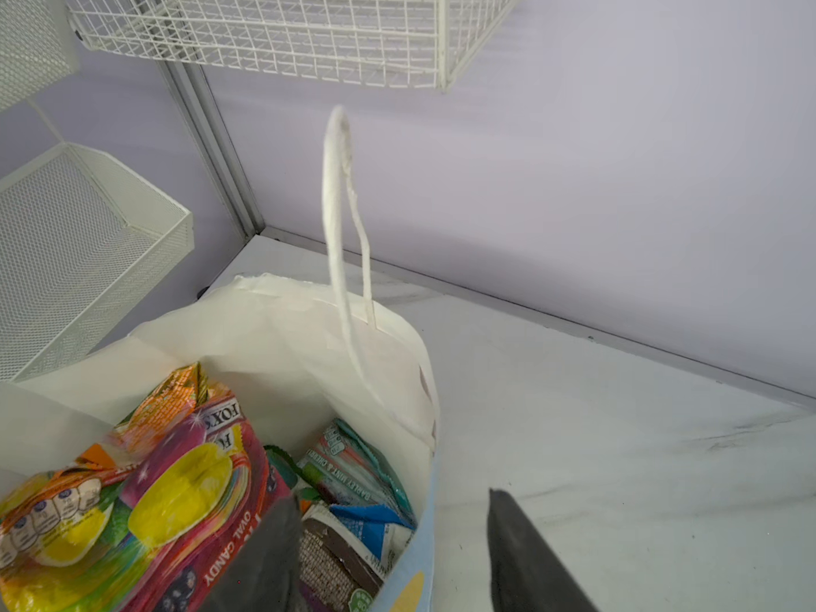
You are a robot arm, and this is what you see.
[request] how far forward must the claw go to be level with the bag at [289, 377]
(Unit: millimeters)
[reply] I'd say 162 millimeters.
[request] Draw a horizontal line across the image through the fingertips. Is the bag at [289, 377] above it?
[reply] Yes.
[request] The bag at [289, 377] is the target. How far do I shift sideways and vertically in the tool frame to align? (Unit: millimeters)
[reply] It's 69 millimeters to the left and 91 millimeters down in the gripper's frame.
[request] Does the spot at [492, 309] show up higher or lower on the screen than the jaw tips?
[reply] The spot at [492, 309] is higher in the frame.
